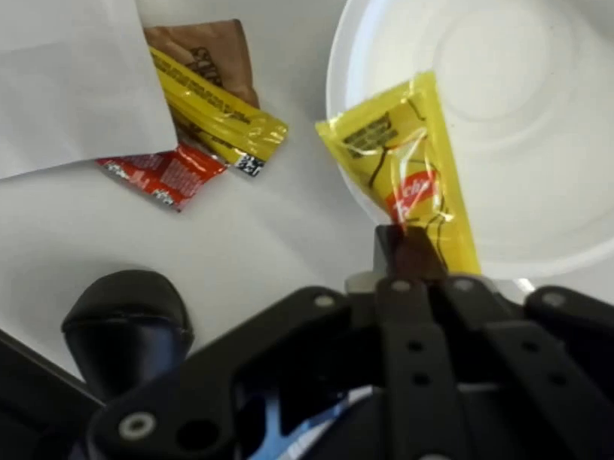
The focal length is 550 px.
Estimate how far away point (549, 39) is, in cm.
24.1
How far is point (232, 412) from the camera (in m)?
0.09
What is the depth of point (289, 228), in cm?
27.2
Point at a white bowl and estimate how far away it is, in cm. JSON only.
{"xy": [576, 20], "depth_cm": 23.8}
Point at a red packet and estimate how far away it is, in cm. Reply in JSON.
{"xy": [168, 175], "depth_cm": 24.4}
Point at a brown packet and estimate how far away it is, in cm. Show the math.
Position in the image: (205, 44)
Edges: (198, 73), (231, 20)
Size in the image = sqrt((231 - 198)**2 + (73 - 20)**2) = 62 px
Physical size ~ 2.6 cm
Depth = focal length * physical size / size in the image = 550 * 2.6 / 62 = 23.1 cm
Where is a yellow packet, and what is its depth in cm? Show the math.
Position in the image: (242, 133)
Edges: (192, 135), (220, 88)
Size in the image = sqrt((220 - 192)**2 + (135 - 88)**2) = 55 px
Physical size ~ 2.4 cm
Depth = focal length * physical size / size in the image = 550 * 2.4 / 55 = 24.0 cm
